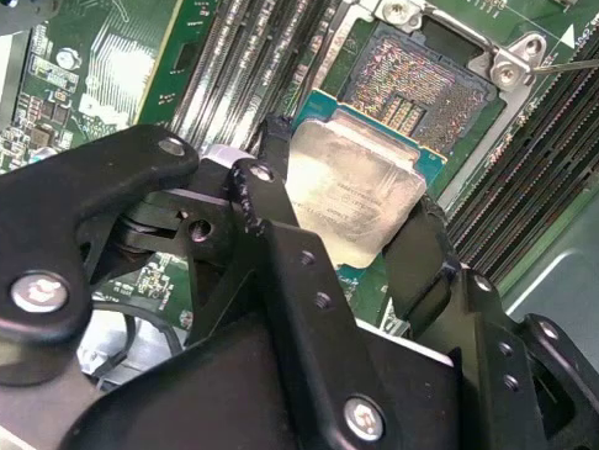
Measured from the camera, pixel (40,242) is 6.8 cm away.
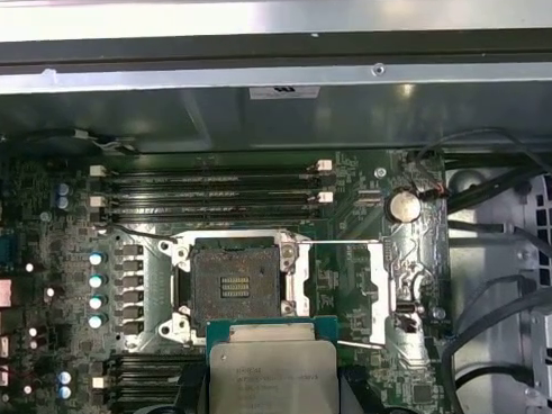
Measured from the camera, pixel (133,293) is 28.5 cm away.
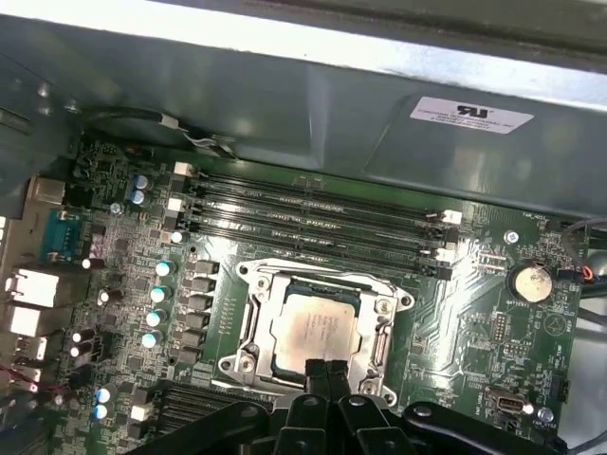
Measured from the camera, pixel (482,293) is 21.2 cm away.
